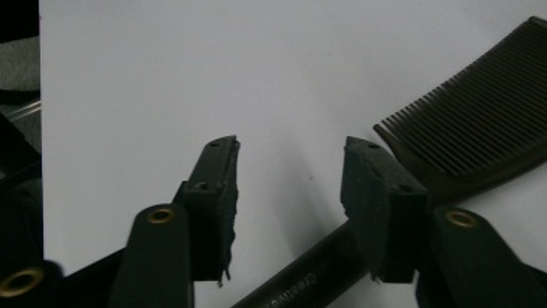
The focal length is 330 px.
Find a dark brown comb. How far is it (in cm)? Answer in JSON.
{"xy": [490, 124], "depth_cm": 13.6}
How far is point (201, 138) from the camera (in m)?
0.170
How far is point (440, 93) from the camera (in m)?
0.149
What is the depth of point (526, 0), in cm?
16.7
